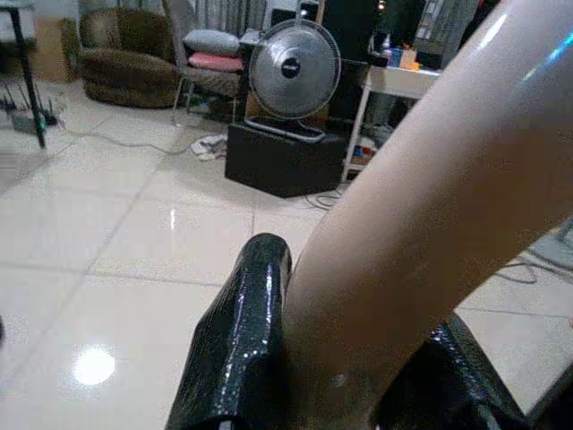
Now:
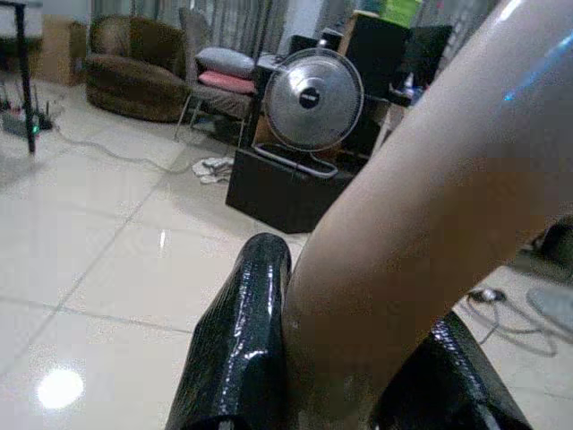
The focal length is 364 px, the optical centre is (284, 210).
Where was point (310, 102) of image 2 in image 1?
[291, 72]
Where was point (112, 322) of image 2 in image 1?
[132, 281]
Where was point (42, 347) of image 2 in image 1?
[77, 304]
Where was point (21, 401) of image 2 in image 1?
[67, 344]
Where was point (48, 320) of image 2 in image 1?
[79, 284]
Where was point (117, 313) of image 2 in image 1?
[136, 274]
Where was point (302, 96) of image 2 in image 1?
[283, 67]
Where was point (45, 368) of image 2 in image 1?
[82, 320]
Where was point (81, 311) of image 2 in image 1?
[105, 275]
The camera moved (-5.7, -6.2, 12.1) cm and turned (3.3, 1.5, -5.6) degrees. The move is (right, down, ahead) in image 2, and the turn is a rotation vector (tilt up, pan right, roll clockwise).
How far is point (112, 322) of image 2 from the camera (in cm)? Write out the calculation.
In image 1: (132, 281)
Lens distortion: small
With the camera's turn undone = (132, 281) rotated by (-3.3, -1.5, 5.6) degrees = (111, 288)
Shift in y = 288 - 322 = -34 px
Pixels from centre = 288 - 210 = 78 px
Depth = (focal length * move down - pixels from centre * move ahead) / shift = (364 * (-6.2) - 78 * 12.1) / (-34) = (-2256.8 - 943.8) / (-34) = -3200.6 / (-34) = 94.1 cm
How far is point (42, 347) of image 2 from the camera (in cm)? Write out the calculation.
In image 1: (77, 304)
Lens distortion: small
With the camera's turn undone = (77, 304) rotated by (-3.3, -1.5, 5.6) degrees = (51, 306)
Shift in y = 306 - 347 = -41 px
Pixels from centre = 306 - 210 = 96 px
Depth = (focal length * move down - pixels from centre * move ahead) / shift = (364 * (-6.2) - 96 * 12.1) / (-41) = (-2256.8 - 1161.6) / (-41) = -3418.4 / (-41) = 83.4 cm
